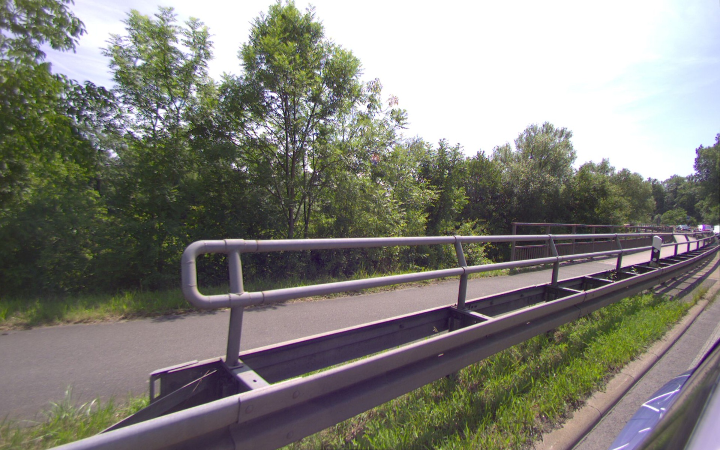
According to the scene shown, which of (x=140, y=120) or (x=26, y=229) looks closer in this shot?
(x=26, y=229)

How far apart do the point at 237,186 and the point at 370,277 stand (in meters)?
3.70

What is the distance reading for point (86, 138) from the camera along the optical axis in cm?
629

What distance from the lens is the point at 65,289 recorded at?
6304 mm

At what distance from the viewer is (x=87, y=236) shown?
6.51 meters

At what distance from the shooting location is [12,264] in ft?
19.5

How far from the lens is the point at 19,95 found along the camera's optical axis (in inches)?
203

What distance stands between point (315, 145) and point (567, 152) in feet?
117

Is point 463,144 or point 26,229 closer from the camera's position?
point 26,229

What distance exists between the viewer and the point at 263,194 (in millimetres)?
8707

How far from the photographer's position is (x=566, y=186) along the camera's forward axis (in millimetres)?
40771

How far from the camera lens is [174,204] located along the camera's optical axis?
6587mm

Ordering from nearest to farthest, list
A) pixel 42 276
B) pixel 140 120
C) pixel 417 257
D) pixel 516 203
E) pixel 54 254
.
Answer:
pixel 54 254
pixel 42 276
pixel 140 120
pixel 417 257
pixel 516 203

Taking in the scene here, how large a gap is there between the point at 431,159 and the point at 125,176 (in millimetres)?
9929

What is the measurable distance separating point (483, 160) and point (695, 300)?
3394 cm

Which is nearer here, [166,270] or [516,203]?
[166,270]

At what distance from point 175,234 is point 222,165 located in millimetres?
1582

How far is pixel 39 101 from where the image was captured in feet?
20.0

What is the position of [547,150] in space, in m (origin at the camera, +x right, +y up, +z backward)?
(21.76, 7.63, -42.15)

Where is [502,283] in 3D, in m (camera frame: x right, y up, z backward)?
(2.95, -1.21, -7.47)

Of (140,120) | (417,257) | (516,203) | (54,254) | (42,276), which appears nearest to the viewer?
(54,254)

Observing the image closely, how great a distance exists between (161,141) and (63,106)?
1.55 m

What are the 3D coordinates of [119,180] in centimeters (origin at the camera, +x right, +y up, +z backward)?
(-369, 61, -582)
